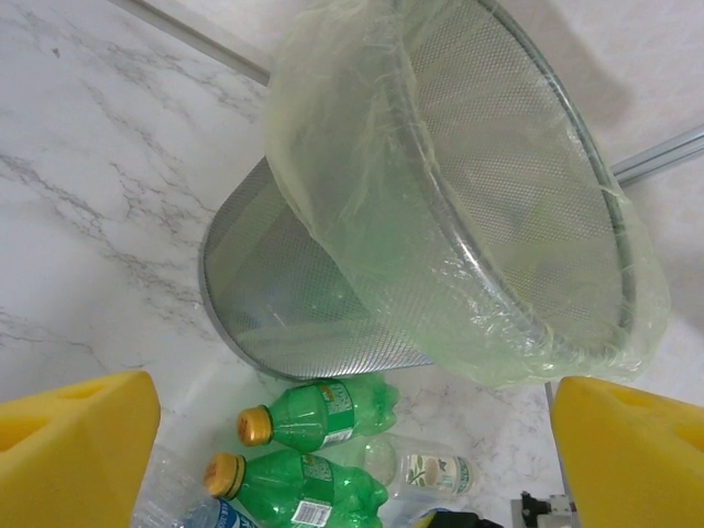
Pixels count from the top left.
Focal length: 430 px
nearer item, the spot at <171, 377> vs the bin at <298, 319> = bin at <298, 319>
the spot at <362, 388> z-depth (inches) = 16.1
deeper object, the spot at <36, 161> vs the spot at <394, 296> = spot at <36, 161>
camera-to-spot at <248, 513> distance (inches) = 13.0
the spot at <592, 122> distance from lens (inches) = 26.2
